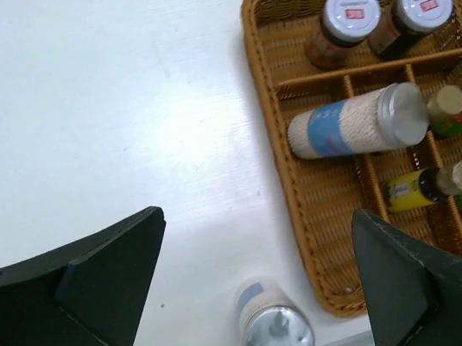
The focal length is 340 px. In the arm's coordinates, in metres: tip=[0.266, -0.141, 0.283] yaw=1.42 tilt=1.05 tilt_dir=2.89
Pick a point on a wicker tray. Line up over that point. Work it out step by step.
Wicker tray: pixel (325, 189)
Where the gripper would land: (227, 226)
Gap right in the picture ≈ 0.123 m
Gap up in the picture ≈ 0.047 m
Picture right, in the arm's axes = (cos(yaw), sin(yaw)) = (cos(1.42), sin(1.42)) = (0.150, 0.989)
Picture up, in the arm's axes = (-sin(yaw), cos(yaw)) = (-0.989, 0.150)
Move = gap right × picture right + gap up × picture up = 0.123 × (0.150, 0.989) + 0.047 × (-0.989, 0.150) = (-0.028, 0.129) m
Goal = tip + move = (0.266, -0.141) + (-0.028, 0.129) = (0.238, -0.012) m
Distance to move = √((-0.028)² + 0.129²) = 0.132 m
Already lined up (within 0.02 m)? 0.132 ≥ 0.02, so no
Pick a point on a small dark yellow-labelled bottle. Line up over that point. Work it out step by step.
Small dark yellow-labelled bottle: pixel (423, 187)
Where the gripper would land: (227, 226)
Gap right in the picture ≈ 0.190 m
Gap up in the picture ≈ 0.037 m
Picture right, in the arm's axes = (cos(yaw), sin(yaw)) = (cos(1.42), sin(1.42)) = (0.150, 0.989)
Picture up, in the arm's axes = (-sin(yaw), cos(yaw)) = (-0.989, 0.150)
Move = gap right × picture right + gap up × picture up = 0.190 × (0.150, 0.989) + 0.037 × (-0.989, 0.150) = (-0.008, 0.193) m
Goal = tip + move = (0.266, -0.141) + (-0.008, 0.193) = (0.258, 0.052) m
Distance to move = √((-0.008)² + 0.193²) = 0.193 m
Already lined up (within 0.02 m)? 0.193 ≥ 0.02, so no
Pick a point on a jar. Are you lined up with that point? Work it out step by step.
Jar: pixel (350, 15)
Where the gripper would land: (227, 226)
Gap right in the picture ≈ 0.121 m
Gap up in the picture ≈ 0.226 m
Picture right, in the arm's axes = (cos(yaw), sin(yaw)) = (cos(1.42), sin(1.42)) = (0.150, 0.989)
Picture up, in the arm's axes = (-sin(yaw), cos(yaw)) = (-0.989, 0.150)
Move = gap right × picture right + gap up × picture up = 0.121 × (0.150, 0.989) + 0.226 × (-0.989, 0.150) = (-0.205, 0.154) m
Goal = tip + move = (0.266, -0.141) + (-0.205, 0.154) = (0.061, 0.013) m
Distance to move = √((-0.205)² + 0.154²) = 0.256 m
Lined up (within 0.02 m)? 0.256 ≥ 0.02, so no
